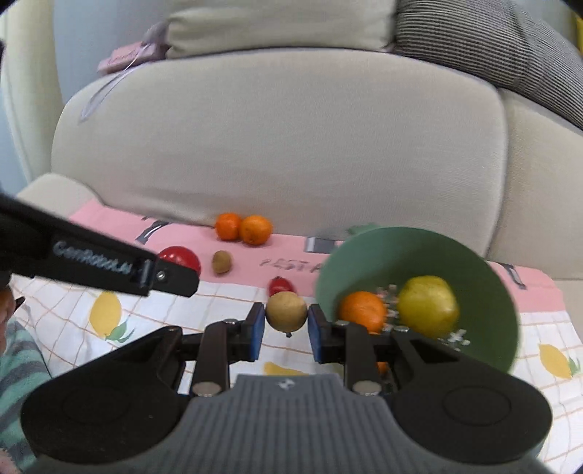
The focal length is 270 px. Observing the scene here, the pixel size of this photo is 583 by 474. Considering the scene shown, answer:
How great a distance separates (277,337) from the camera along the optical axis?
0.853ft

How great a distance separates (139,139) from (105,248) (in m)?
0.434

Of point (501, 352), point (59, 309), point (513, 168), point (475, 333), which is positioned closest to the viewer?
point (501, 352)

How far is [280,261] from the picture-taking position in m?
0.351

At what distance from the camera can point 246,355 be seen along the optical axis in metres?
0.094

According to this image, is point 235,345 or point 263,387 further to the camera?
point 235,345

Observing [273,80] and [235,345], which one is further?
[273,80]

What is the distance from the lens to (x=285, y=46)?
35.3 centimetres

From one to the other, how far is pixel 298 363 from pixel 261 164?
0.268m

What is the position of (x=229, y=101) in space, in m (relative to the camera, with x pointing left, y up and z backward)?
(0.088, 0.213, -0.357)

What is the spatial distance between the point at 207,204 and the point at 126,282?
1.168ft

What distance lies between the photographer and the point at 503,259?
1.148 feet

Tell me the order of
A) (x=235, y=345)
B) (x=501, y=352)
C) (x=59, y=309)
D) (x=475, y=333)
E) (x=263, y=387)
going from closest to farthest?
(x=263, y=387), (x=235, y=345), (x=501, y=352), (x=475, y=333), (x=59, y=309)

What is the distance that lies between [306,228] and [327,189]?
65mm

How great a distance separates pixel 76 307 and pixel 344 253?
0.321 metres

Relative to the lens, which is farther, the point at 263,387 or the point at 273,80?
the point at 273,80

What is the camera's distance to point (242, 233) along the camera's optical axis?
14.95 inches

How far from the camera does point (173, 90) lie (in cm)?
36.8

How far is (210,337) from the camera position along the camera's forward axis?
84mm

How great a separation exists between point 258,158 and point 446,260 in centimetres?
28.0

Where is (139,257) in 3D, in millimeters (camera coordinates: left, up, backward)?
(49, -4, -80)

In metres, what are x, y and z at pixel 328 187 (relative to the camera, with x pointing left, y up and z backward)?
(-0.055, 0.081, -0.370)

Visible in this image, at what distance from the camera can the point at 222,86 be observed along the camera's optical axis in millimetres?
353
